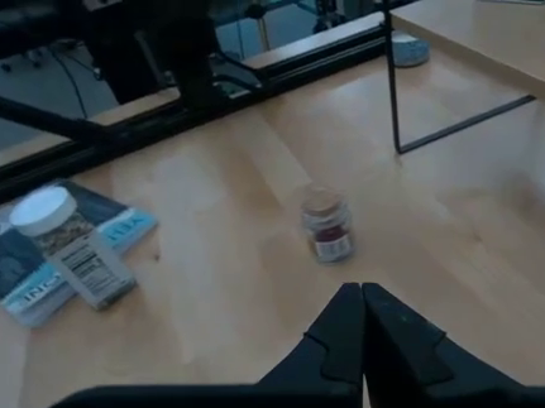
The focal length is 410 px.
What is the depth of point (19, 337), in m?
0.37
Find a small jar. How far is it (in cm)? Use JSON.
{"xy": [325, 210], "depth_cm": 32.3}
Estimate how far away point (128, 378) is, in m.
0.32
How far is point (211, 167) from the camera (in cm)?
50.9
